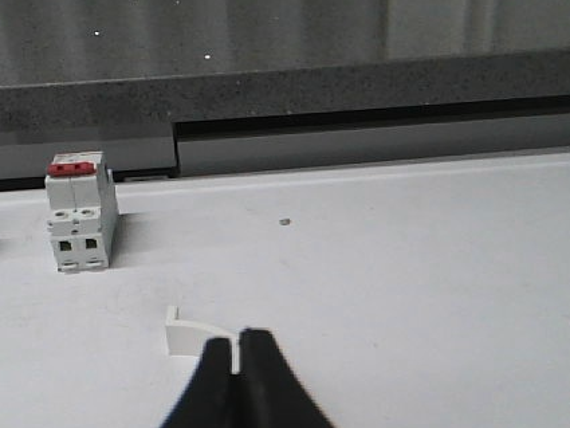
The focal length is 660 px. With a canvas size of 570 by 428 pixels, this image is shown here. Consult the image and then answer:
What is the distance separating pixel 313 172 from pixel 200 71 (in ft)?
0.43

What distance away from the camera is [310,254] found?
1.547 ft

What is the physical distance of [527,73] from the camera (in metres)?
0.56

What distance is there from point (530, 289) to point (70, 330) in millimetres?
290

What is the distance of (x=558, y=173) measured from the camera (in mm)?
572

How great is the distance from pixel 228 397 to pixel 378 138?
0.51 metres

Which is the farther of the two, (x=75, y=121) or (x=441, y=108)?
(x=441, y=108)

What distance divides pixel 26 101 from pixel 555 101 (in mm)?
451

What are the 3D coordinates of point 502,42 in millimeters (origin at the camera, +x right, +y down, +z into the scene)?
(182, -145, 574)

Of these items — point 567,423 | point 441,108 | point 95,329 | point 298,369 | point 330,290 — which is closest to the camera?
point 567,423

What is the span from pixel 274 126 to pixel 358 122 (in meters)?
0.07

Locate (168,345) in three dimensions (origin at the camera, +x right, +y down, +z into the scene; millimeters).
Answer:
(-68, 76, 381)

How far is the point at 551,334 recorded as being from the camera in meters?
0.40

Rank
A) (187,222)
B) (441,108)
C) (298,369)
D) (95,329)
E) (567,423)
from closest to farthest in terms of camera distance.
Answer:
1. (567,423)
2. (298,369)
3. (95,329)
4. (187,222)
5. (441,108)

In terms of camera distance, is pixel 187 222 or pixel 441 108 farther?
pixel 441 108

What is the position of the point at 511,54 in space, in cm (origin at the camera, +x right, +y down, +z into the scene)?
(18.1, -12.8, 54.8)

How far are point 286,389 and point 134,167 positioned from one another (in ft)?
1.62

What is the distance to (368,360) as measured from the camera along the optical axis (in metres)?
0.38

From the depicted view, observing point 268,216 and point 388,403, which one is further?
point 268,216

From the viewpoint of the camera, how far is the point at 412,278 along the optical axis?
444 mm

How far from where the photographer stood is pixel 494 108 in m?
0.60

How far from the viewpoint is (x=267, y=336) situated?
112 millimetres

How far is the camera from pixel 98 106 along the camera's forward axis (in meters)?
0.52
